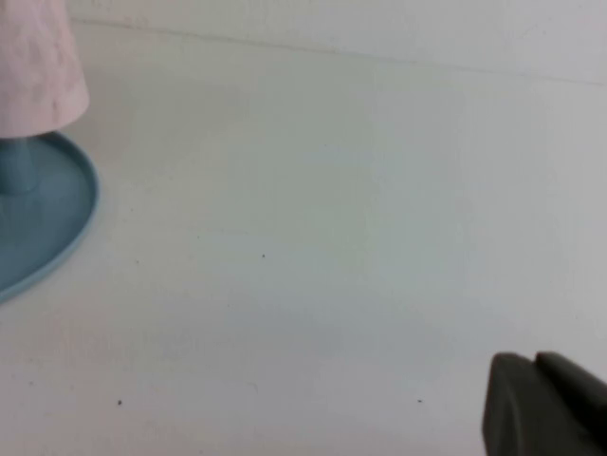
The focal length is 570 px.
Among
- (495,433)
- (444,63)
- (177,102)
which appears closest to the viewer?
(495,433)

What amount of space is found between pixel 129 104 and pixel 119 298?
0.197 meters

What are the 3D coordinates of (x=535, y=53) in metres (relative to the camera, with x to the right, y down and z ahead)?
(0.238, -0.190, 0.591)

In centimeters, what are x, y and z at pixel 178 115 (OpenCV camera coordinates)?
(-9.5, -9.7, 44.7)

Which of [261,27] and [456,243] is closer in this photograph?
[456,243]

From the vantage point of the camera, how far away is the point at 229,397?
27.5 centimetres

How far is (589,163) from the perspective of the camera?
1.584 feet

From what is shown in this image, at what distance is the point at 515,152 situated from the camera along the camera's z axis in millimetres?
478

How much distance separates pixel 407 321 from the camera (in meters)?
0.326

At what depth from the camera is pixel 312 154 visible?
1.427ft

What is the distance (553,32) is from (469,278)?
349 millimetres

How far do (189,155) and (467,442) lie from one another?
0.261m

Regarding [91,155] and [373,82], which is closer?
[91,155]

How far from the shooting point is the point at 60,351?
0.919ft

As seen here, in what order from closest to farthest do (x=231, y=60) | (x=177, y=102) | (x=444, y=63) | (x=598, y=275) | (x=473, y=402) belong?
1. (x=473, y=402)
2. (x=598, y=275)
3. (x=177, y=102)
4. (x=231, y=60)
5. (x=444, y=63)

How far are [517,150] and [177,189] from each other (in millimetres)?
283

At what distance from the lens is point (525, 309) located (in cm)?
34.7

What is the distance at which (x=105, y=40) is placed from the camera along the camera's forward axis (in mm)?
517

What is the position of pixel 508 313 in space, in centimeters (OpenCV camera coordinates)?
(12.3, 4.3, 34.3)

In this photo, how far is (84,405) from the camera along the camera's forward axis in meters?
0.262

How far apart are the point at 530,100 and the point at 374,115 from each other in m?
0.170

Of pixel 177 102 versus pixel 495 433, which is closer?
pixel 495 433

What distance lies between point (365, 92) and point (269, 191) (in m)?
0.177
